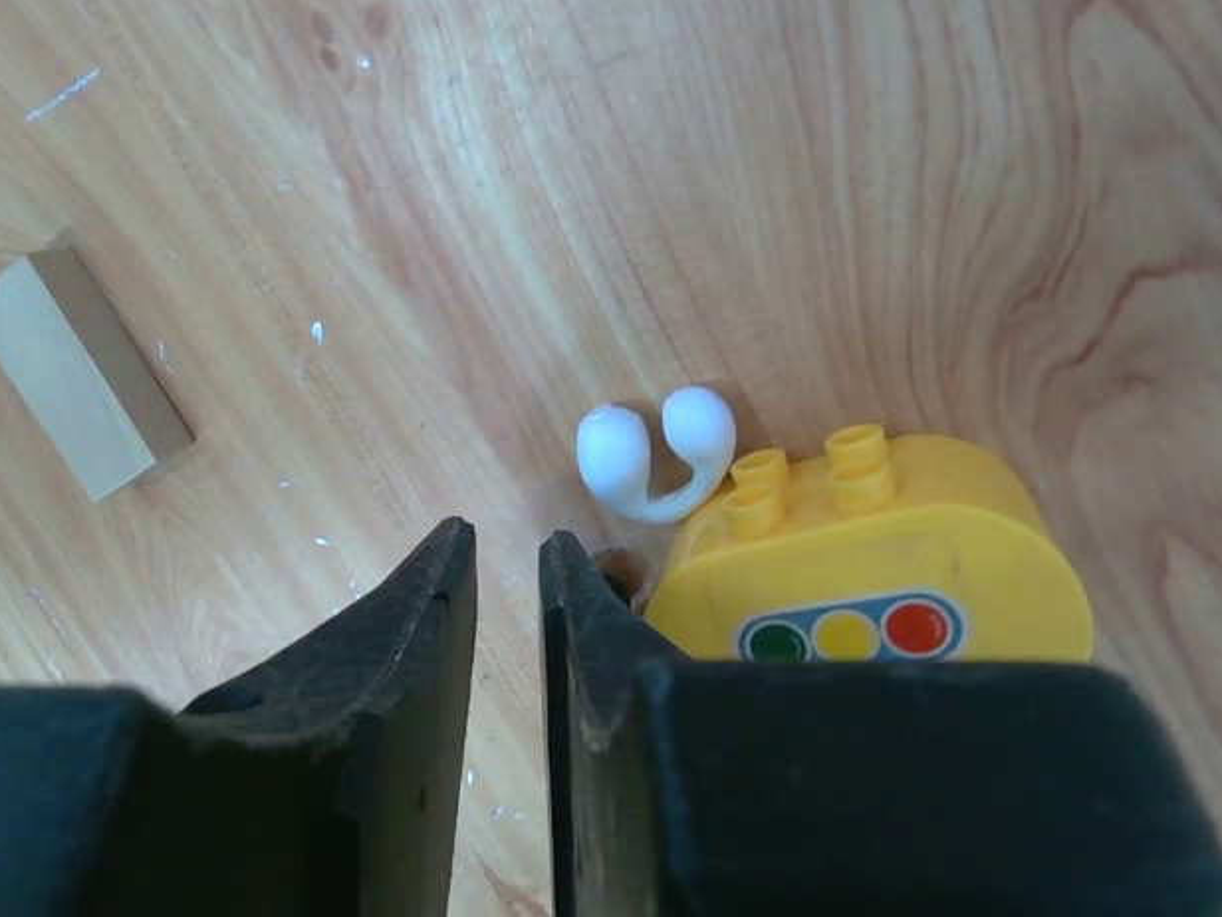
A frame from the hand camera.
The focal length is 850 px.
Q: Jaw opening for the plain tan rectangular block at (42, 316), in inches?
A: 1.1 inches.
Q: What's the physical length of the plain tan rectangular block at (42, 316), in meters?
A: 0.049 meters.
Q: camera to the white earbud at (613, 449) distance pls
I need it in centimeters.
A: 14.7 centimeters.
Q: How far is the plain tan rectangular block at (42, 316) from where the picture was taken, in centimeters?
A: 17.6 centimeters.
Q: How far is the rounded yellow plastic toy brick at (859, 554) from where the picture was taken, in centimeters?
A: 11.9 centimeters.
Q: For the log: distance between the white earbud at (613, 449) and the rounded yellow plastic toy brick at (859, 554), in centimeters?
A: 4.5 centimeters.
